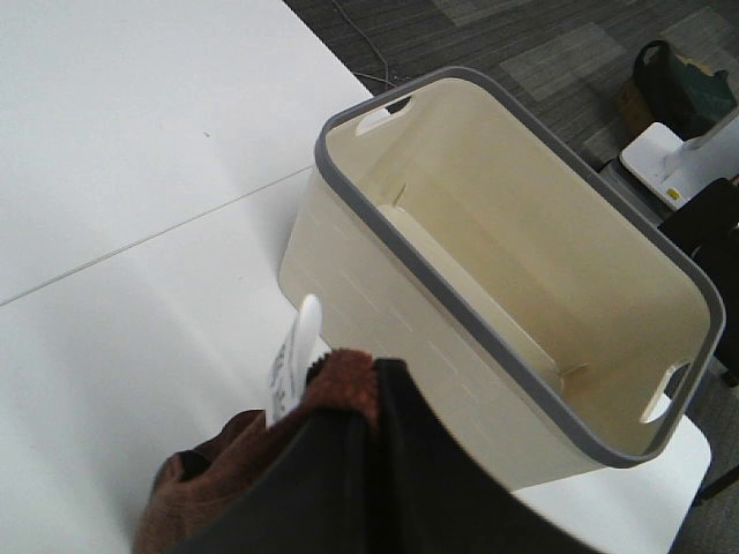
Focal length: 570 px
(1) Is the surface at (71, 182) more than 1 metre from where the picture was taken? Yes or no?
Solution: no
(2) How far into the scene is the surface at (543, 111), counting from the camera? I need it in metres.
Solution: 2.429 metres
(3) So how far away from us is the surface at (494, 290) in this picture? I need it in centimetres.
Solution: 70.2 centimetres
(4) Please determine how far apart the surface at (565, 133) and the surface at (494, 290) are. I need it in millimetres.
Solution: 1899 millimetres
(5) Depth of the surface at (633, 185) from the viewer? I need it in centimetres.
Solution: 219.0 centimetres
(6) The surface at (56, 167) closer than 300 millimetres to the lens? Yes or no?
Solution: no
